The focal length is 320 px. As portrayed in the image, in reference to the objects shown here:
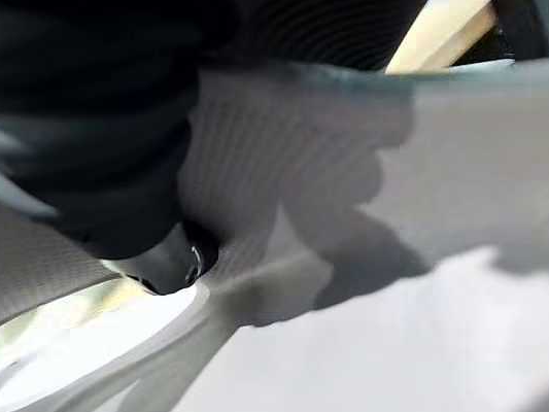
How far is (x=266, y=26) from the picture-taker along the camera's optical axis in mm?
67

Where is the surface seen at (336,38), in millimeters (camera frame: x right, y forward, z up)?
(14, 76, 37)

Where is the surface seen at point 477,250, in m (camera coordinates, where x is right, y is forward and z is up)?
(0.051, 0.086, -0.012)

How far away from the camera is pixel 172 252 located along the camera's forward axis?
0.270 ft

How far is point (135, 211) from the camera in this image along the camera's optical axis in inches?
2.63

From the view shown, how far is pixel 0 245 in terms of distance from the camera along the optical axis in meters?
0.07

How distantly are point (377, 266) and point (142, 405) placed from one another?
0.08 meters

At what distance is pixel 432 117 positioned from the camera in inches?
2.82

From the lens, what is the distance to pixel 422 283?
0.282 ft

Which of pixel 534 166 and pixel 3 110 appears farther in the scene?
pixel 534 166

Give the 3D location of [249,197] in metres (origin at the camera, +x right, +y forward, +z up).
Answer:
(-0.006, 0.083, 0.002)

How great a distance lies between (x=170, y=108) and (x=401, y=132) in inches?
1.89

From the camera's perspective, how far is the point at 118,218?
2.61 inches

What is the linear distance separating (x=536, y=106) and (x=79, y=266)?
0.11m

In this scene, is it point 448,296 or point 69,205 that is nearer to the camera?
point 69,205

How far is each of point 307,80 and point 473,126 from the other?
36mm

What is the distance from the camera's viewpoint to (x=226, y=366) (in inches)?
3.52

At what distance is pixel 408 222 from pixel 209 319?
0.224 ft

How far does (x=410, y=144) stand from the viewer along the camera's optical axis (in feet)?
0.25

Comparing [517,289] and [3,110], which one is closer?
[3,110]

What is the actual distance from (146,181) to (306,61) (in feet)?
0.15
